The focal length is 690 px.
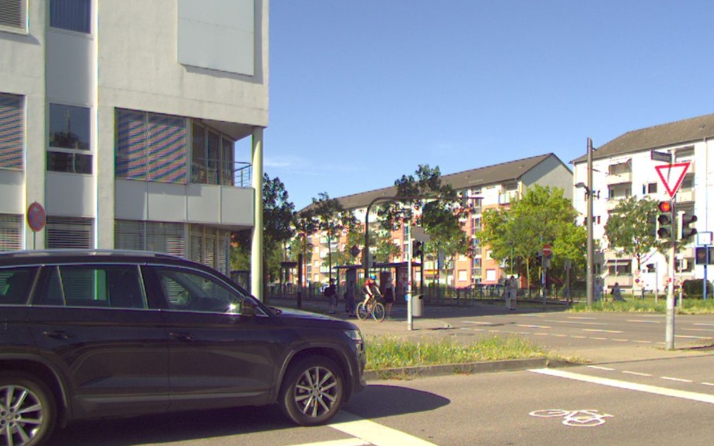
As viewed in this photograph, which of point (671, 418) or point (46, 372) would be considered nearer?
point (46, 372)

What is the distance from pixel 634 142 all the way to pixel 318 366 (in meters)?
73.9

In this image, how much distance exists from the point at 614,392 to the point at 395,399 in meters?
3.01

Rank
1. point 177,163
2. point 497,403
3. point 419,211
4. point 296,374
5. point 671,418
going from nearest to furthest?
point 296,374
point 671,418
point 497,403
point 177,163
point 419,211

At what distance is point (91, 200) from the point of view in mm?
22229

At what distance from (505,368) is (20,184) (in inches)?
655

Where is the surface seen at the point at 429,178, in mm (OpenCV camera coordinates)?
(4749, -2784, 46125)

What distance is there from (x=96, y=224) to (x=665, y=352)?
668 inches

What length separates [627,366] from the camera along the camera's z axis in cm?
1130

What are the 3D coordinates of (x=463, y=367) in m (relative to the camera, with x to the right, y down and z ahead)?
(1.66, 2.17, 10.65)

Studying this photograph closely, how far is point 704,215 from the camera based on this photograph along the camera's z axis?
66.8 metres

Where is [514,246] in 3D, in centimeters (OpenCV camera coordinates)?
(1629, 240, 7202)

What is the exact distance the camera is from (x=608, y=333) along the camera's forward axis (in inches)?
737

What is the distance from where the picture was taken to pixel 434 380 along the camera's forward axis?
31.1ft

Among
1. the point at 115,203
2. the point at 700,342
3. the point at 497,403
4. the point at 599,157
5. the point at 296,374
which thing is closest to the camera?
the point at 296,374

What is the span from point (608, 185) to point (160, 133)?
63.9m

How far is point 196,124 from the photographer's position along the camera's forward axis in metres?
27.1

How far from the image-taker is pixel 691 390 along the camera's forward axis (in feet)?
29.5

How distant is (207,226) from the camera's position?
85.2ft

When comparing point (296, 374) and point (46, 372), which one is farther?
point (296, 374)

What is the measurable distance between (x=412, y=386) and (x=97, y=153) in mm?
16732

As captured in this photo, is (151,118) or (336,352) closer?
(336,352)

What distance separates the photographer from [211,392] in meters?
6.16
